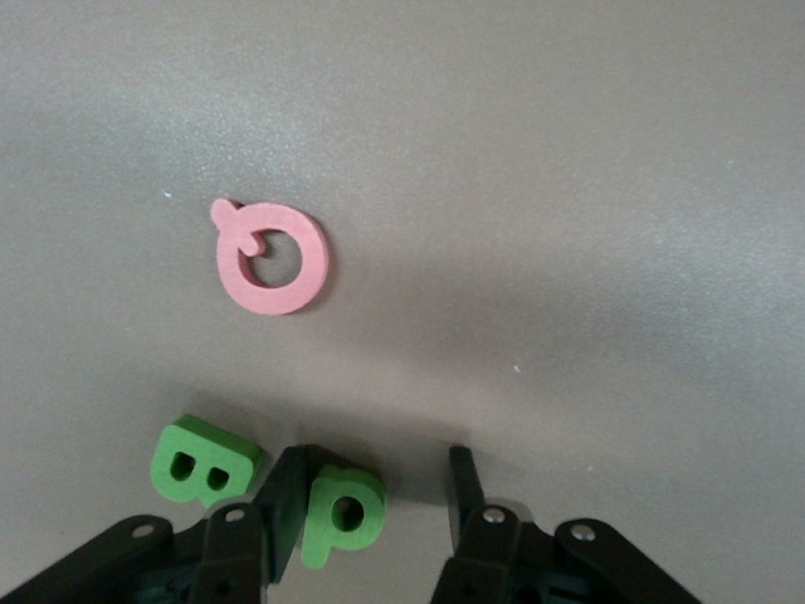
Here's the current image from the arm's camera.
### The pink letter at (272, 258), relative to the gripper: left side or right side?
left

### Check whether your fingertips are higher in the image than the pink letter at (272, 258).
no

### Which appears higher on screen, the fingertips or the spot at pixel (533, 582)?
the fingertips

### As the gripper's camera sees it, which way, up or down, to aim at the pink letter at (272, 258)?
up

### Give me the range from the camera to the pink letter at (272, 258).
149 mm

